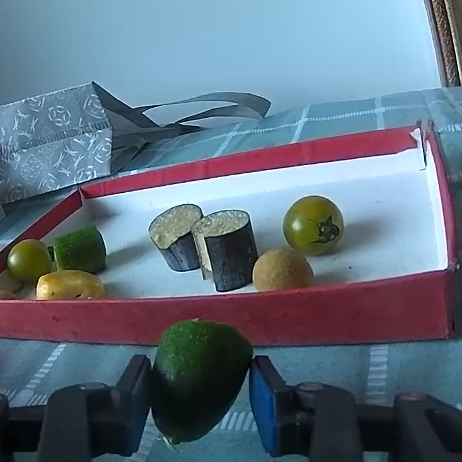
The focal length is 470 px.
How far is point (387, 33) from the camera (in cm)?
63.2
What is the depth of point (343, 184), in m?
0.334
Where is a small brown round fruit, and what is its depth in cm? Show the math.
Pixel: (280, 269)
Opposite edges: (252, 272), (310, 266)
Apparent size = √((310 - 252)² + (272 - 266)²) = 58 px
Real size ≈ 2.9 cm
Depth = focal length × real size / apparent size = 470 × 2.9 / 58 = 23.5 cm
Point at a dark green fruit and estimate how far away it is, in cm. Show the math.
Pixel: (203, 360)
Opposite edges: (182, 442), (212, 321)
Apparent size = √((212 - 182)² + (442 - 321)²) = 125 px
Real size ≈ 3.5 cm
Depth = focal length × real size / apparent size = 470 × 3.5 / 125 = 13.2 cm
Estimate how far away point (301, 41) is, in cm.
68.5
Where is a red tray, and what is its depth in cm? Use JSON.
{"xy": [385, 286], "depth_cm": 17.2}
